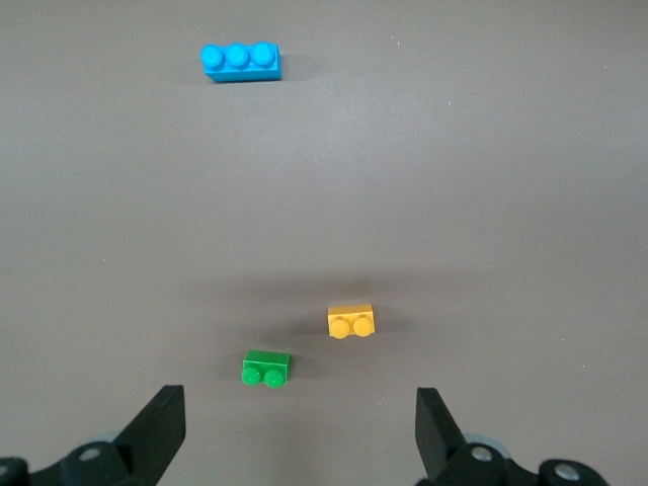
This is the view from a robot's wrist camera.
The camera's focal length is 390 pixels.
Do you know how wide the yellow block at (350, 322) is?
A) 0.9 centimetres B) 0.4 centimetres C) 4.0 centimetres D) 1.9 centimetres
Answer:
C
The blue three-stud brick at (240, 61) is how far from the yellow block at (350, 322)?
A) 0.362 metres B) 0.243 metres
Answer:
A
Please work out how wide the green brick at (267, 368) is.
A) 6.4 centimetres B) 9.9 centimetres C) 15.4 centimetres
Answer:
A
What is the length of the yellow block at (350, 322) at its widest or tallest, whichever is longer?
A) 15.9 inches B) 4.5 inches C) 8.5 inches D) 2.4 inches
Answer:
D
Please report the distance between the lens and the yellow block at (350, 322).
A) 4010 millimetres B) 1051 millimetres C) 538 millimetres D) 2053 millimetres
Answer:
C
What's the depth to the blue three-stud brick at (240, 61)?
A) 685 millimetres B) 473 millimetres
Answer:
B
